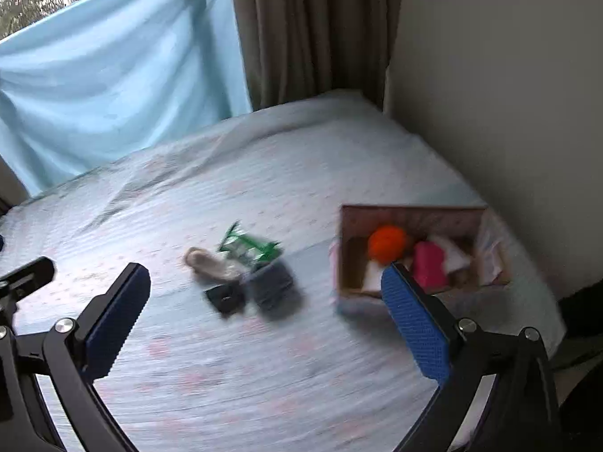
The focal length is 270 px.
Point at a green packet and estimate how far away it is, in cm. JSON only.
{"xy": [254, 252], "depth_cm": 53.3}
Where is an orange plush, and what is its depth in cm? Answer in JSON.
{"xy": [388, 242], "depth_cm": 44.3}
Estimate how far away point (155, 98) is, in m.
0.983
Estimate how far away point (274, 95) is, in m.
0.920
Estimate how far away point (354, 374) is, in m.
0.348
